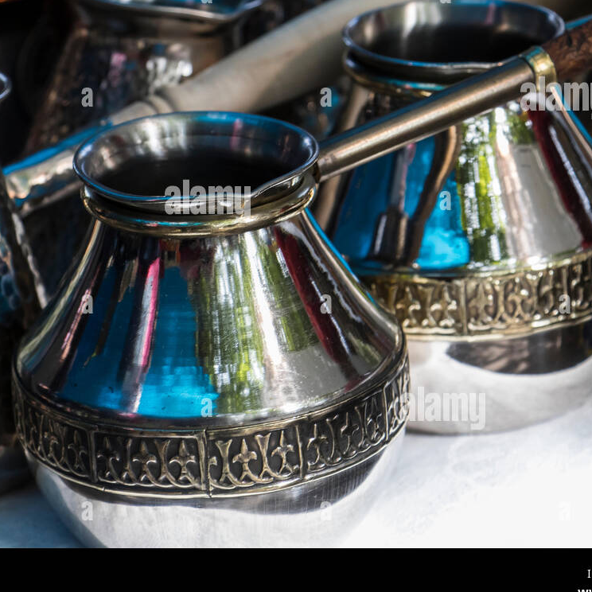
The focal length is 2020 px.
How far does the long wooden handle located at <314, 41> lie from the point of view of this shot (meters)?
That's 0.618 meters.
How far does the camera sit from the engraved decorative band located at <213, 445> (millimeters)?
That's 485 millimeters.
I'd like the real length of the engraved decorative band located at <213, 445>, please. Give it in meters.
Maybe 0.090 meters.
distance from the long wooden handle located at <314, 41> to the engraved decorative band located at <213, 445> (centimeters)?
17.5 centimeters
